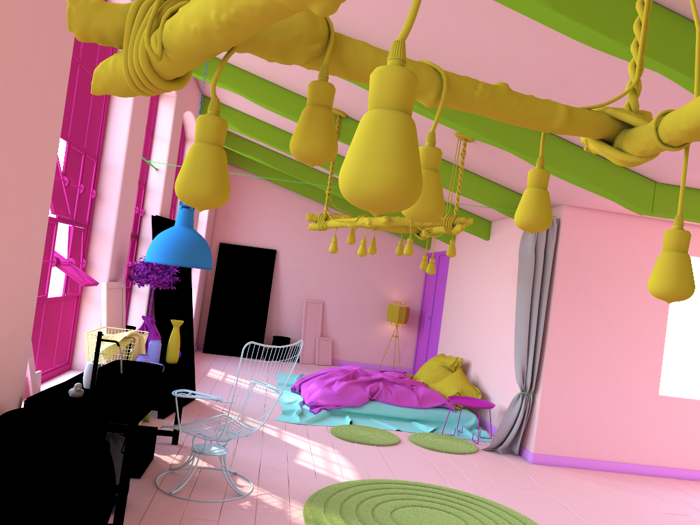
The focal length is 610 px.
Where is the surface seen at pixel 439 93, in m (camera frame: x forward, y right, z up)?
(1.39, 0.21, 0.41)

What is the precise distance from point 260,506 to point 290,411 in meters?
3.05

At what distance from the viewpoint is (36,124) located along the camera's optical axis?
130 inches

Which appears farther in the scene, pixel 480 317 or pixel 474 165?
pixel 480 317

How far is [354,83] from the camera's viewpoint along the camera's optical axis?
4.97 m

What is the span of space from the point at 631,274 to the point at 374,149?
7.03 meters

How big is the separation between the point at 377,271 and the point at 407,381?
166 inches

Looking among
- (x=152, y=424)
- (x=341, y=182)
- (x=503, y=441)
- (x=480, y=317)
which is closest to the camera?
(x=341, y=182)

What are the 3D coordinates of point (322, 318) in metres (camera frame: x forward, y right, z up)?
(12.55, -0.56, -1.02)

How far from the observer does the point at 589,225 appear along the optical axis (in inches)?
271

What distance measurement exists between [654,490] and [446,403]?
269cm

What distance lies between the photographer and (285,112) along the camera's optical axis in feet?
22.3

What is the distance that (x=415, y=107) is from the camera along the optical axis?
4950mm

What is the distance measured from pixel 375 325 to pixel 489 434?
16.3 ft

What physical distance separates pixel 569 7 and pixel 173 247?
307 cm

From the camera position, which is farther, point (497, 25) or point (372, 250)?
point (372, 250)

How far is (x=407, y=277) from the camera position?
12.8 m

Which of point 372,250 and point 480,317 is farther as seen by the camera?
point 480,317

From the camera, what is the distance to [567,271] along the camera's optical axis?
685 cm

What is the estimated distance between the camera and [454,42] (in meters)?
4.21

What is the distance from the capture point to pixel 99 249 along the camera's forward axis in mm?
5124

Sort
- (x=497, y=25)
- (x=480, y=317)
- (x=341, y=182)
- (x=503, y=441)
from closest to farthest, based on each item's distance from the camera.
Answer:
(x=341, y=182) < (x=497, y=25) < (x=503, y=441) < (x=480, y=317)

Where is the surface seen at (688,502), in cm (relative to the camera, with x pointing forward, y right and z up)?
(608, 339, -234)
